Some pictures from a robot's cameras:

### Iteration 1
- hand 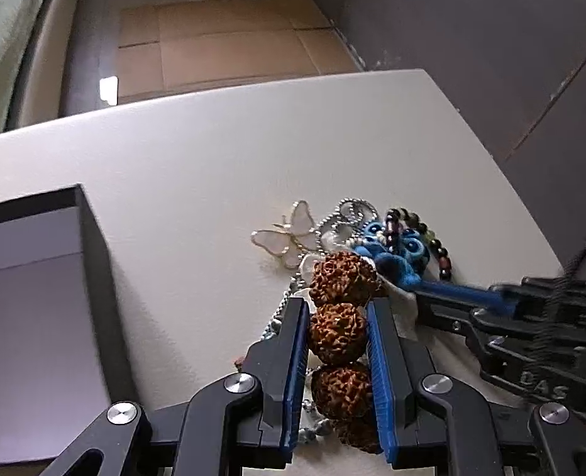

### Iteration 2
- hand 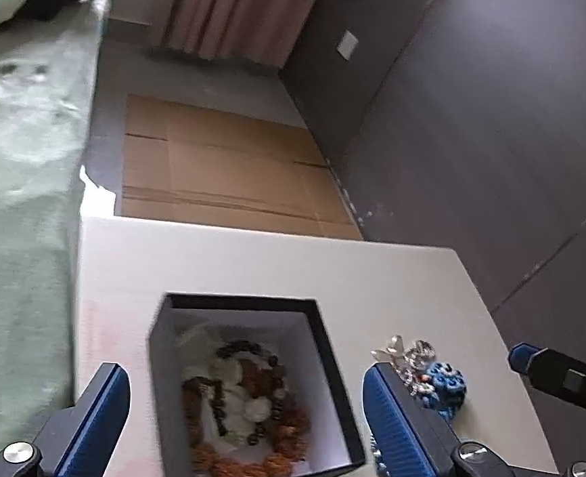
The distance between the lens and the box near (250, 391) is 25.5 centimetres.
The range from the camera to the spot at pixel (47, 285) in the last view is 25.6 centimetres.
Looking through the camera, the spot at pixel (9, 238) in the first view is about 15.8 centimetres away.
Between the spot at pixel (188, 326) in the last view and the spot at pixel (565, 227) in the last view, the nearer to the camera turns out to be the spot at pixel (188, 326) in the last view.
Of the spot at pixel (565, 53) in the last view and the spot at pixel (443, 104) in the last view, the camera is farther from the spot at pixel (443, 104) in the last view.
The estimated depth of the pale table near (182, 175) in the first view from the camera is 23.5 centimetres.
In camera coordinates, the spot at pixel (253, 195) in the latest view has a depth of 115.2 centimetres.
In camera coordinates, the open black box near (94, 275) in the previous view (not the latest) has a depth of 15.1 centimetres.
